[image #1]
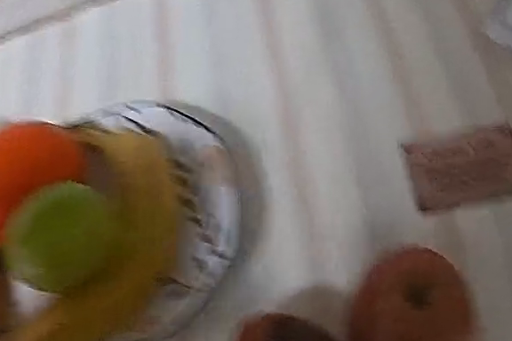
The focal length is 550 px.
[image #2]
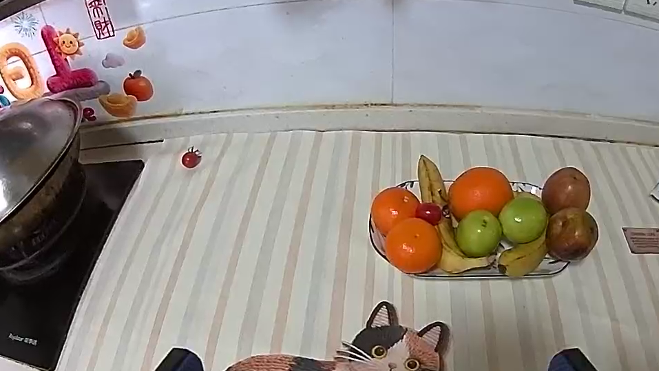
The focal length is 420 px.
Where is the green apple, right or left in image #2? Right
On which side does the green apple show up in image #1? Left
